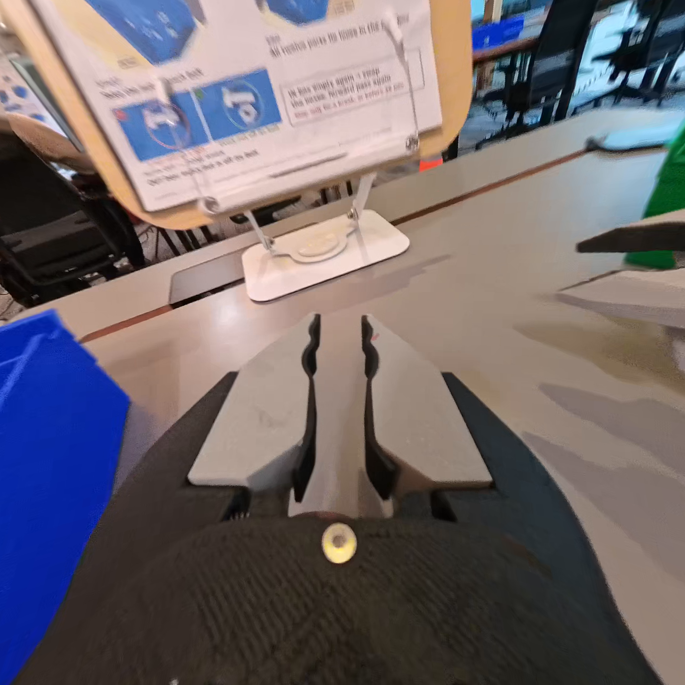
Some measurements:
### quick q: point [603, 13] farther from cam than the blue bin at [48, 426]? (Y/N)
Y

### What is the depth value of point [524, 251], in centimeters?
Its depth is about 32.7 centimeters.

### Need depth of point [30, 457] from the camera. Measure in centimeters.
Maybe 15.9 centimeters.

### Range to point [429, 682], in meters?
Point [429, 682] sits about 0.037 meters away.

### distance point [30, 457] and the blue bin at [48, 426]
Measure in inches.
Roughly 1.0 inches.

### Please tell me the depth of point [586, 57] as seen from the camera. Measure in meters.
I'd estimate 3.405 meters.

